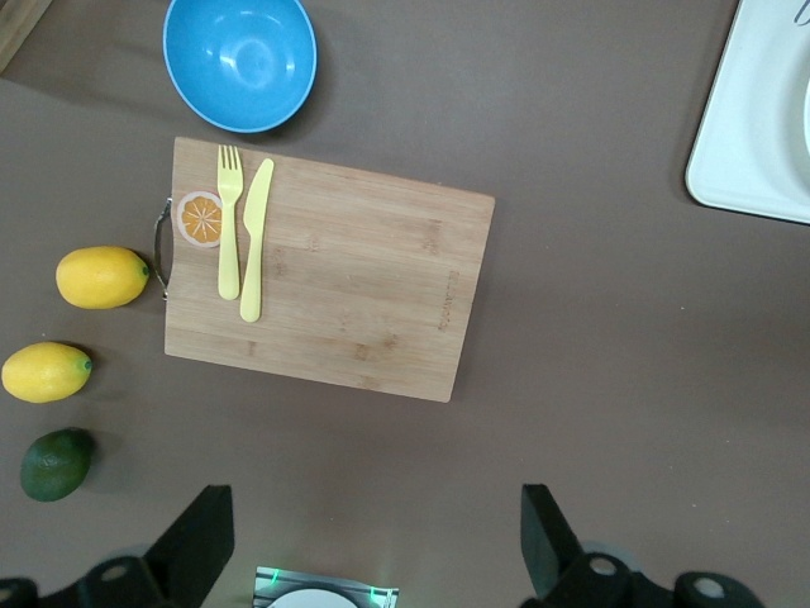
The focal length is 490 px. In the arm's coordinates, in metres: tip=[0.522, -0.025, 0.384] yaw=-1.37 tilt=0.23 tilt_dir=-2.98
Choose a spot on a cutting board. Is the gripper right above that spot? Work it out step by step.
Cutting board: pixel (372, 259)
Spot straight below the gripper: (401, 257)
Offset right in the image ≈ -0.030 m
Offset up in the image ≈ -0.001 m
Image right, in the arm's axes = (cos(yaw), sin(yaw)) = (cos(-1.37), sin(-1.37)) = (0.199, -0.980)
Image up, in the arm's axes = (-sin(yaw), cos(yaw)) = (0.980, 0.199)
Move = offset right · image right + offset up · image up = -0.030 · (0.199, -0.980) + (-0.001) · (0.980, 0.199) = (-0.007, 0.029) m
Goal = tip + move = (0.522, -0.025) + (-0.007, 0.029) = (0.515, 0.004) m
Length of the move = √((-0.007)² + 0.029²) = 0.030 m
Lined up (within 0.02 m)? 0.030 ≥ 0.02, so no
